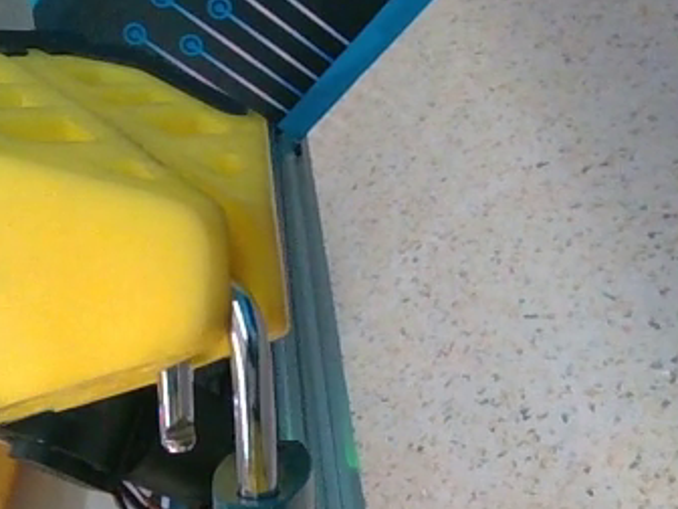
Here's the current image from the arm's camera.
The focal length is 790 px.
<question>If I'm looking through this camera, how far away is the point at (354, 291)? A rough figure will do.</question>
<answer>The point at (354, 291) appears at a camera distance of 0.43 m.</answer>
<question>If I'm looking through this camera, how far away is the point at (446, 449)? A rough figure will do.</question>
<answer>The point at (446, 449) appears at a camera distance of 0.33 m.</answer>
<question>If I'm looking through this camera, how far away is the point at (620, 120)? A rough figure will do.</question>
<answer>The point at (620, 120) appears at a camera distance of 0.35 m.</answer>
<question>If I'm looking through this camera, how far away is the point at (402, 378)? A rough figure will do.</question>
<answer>The point at (402, 378) appears at a camera distance of 0.37 m.</answer>
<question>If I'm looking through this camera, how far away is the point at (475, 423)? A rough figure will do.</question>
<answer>The point at (475, 423) appears at a camera distance of 0.32 m.</answer>
